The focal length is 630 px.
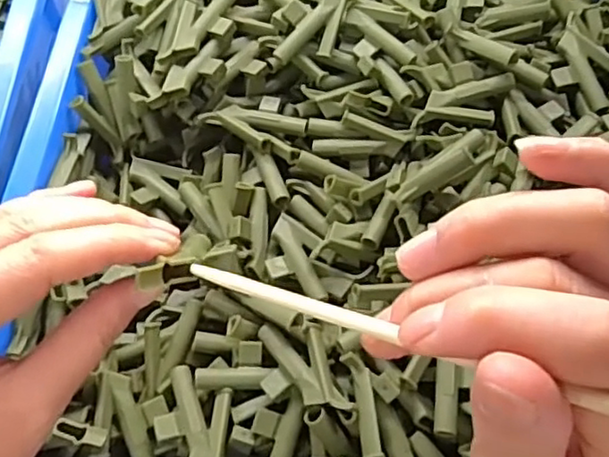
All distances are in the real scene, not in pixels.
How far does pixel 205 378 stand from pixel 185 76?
0.18 meters

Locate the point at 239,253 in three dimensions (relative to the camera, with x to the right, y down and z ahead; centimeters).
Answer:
(-3.5, 1.1, 35.2)

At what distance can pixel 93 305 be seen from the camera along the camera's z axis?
23.2 cm

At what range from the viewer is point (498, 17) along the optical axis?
1.273 ft

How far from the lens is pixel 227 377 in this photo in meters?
0.34

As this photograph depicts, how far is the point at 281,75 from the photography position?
411 millimetres

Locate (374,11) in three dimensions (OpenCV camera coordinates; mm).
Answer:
(44, -137, 376)

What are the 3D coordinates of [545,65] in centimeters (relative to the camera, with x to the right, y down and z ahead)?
(14.9, -10.2, 37.2)

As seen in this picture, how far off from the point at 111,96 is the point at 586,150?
320mm

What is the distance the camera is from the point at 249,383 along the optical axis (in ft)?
1.09

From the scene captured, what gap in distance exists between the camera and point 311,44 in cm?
38.1

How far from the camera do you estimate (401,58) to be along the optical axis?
0.37 meters

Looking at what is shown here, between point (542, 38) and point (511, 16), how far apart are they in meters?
0.02

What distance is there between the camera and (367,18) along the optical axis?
1.234 ft

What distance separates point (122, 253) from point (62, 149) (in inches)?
7.59

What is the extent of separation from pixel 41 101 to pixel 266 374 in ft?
0.70

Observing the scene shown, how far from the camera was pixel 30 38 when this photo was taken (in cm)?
40.4
